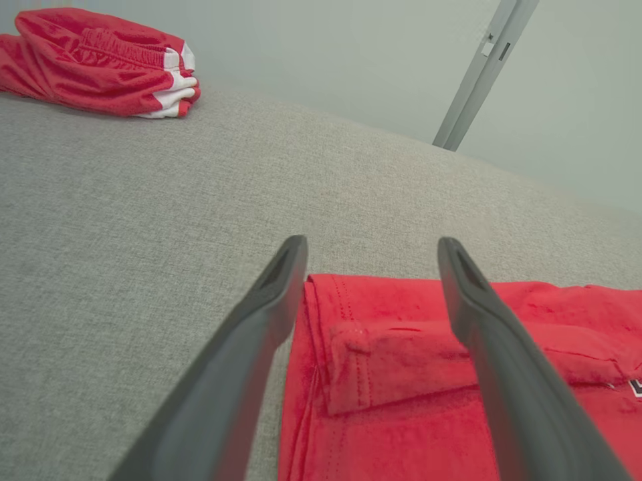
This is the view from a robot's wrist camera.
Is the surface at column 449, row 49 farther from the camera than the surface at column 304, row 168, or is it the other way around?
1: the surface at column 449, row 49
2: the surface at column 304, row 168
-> 1: the surface at column 449, row 49
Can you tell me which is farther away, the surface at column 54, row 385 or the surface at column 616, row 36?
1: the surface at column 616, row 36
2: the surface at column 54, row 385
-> 1: the surface at column 616, row 36
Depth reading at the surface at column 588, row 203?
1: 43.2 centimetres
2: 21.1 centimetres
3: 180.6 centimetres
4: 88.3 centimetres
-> 1: 43.2 centimetres
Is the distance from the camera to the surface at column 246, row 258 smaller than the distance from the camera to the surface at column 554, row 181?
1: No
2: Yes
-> 2: Yes
